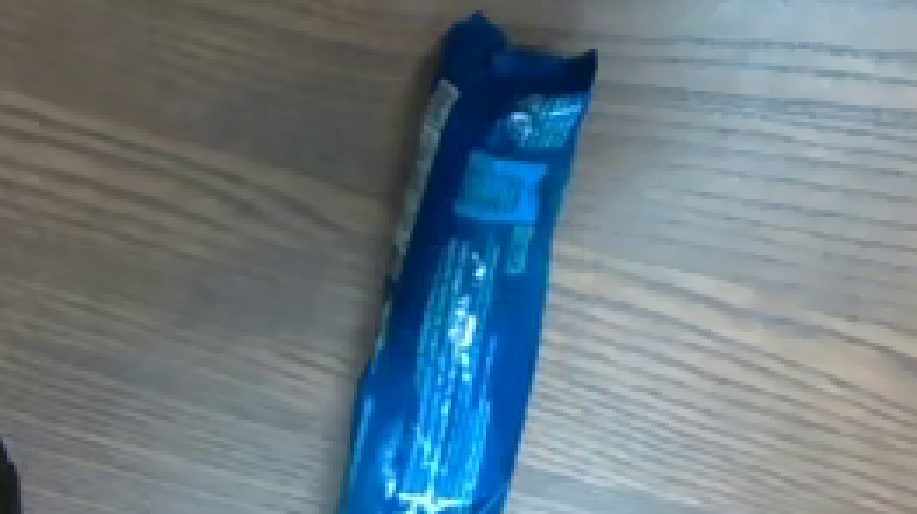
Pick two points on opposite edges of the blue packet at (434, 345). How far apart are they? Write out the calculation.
True span ≈ 4.6 cm
Endpoints: (377, 333), (537, 369)
Span in pixels = √((537 - 377)² + (369 - 333)²) = 164 px
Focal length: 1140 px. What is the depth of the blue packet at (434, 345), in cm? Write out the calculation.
Distance = focal length × true span / span in pixels = 1140 × 4.6 / 164 = 32.0 cm
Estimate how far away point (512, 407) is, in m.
0.319
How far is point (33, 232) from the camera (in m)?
0.337
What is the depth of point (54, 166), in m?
0.334
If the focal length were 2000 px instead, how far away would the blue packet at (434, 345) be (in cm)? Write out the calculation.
Distance = focal length × true span / span in pixels = 2000 × 4.6 / 164 = 56.1 cm
